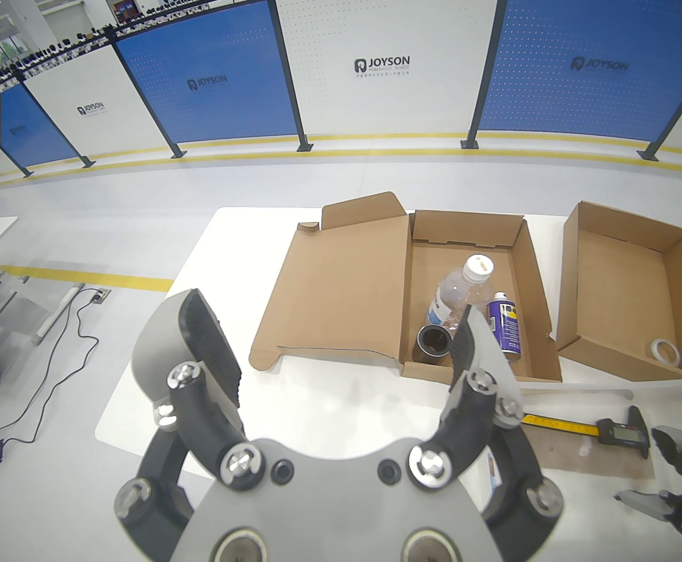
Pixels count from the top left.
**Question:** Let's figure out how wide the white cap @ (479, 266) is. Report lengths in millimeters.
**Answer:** About 29 millimeters.

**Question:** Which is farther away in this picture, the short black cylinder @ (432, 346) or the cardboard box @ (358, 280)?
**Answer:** The cardboard box.

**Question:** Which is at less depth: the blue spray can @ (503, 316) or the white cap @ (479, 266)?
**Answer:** The white cap.

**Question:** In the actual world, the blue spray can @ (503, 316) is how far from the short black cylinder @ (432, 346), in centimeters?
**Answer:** About 13.1 centimeters.

